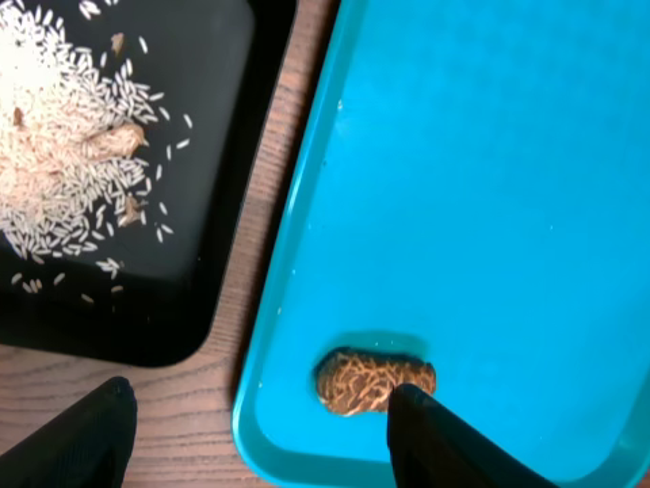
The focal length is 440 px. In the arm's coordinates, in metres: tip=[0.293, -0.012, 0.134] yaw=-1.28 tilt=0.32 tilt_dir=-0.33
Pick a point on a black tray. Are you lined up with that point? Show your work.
Black tray: at (210, 63)
Where the gripper would land: (212, 263)
Error right in the picture: about 0.001 m
Error up in the picture: about 0.096 m
Picture right, in the arm's axes = (cos(yaw), sin(yaw)) = (cos(-1.28), sin(-1.28)) = (0.287, -0.958)
Picture up, in the arm's axes = (-sin(yaw), cos(yaw)) = (0.958, 0.287)
Move = error right * picture right + error up * picture up = 0.001 * (0.287, -0.958) + 0.096 * (0.958, 0.287) = (0.092, 0.027) m
Target = tip + move = (0.293, -0.012) + (0.092, 0.027) = (0.385, 0.015) m
Distance to move = sqrt(0.092^2 + 0.027^2) = 0.096 m
Lined up (within 0.02 m)? 0.096 >= 0.02, so no
